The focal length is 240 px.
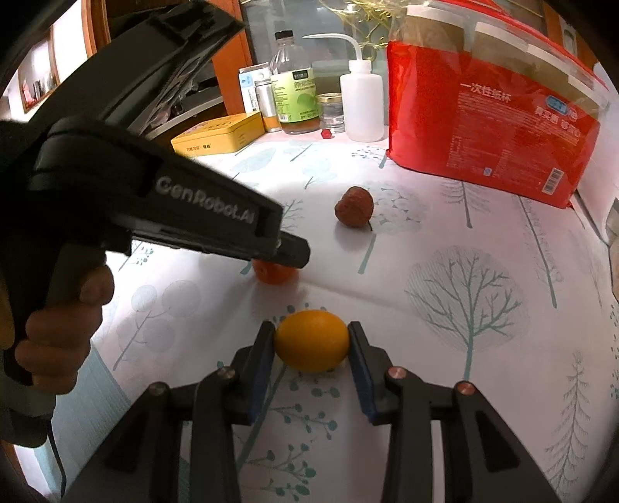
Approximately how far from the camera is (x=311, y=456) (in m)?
0.090

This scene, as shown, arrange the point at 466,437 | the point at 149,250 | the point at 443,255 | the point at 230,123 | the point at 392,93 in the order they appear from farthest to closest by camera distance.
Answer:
the point at 230,123, the point at 149,250, the point at 392,93, the point at 443,255, the point at 466,437

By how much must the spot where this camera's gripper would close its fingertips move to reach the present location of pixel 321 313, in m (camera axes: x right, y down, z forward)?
(0.004, -0.014, -0.019)

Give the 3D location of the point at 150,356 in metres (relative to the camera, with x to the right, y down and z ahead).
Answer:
(-0.117, 0.066, 0.135)

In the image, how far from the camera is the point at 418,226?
0.595ft

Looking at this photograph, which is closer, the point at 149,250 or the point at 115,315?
the point at 115,315

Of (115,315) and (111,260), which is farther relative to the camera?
(111,260)

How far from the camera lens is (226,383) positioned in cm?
6.9

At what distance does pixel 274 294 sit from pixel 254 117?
14.49 inches

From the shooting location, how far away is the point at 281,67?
0.291 m

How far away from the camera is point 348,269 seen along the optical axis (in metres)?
0.164

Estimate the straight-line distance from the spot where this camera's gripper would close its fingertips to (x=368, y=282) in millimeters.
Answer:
52

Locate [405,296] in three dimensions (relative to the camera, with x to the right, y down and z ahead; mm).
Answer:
(61, 20, 142)

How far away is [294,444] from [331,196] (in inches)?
8.12

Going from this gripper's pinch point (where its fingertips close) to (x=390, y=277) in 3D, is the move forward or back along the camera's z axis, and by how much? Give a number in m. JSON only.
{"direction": "forward", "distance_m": 0.025}

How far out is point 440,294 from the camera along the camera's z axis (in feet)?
0.455

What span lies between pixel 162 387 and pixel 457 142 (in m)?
0.292

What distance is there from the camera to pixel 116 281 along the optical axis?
7.66 inches

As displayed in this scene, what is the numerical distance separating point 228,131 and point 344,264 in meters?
0.318

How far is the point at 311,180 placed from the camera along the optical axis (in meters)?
0.249

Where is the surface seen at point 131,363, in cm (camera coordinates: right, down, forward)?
(-13.8, 7.5, 13.2)

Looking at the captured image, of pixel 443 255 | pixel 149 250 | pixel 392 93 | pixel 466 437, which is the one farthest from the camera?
pixel 149 250

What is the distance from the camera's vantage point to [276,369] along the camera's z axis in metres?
0.124

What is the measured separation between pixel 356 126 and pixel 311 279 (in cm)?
26.4

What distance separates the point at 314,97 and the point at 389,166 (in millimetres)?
201

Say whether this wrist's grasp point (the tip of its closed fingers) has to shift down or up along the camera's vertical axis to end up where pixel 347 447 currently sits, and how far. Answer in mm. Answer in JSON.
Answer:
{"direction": "down", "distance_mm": 53}

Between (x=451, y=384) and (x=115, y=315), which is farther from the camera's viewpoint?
(x=115, y=315)
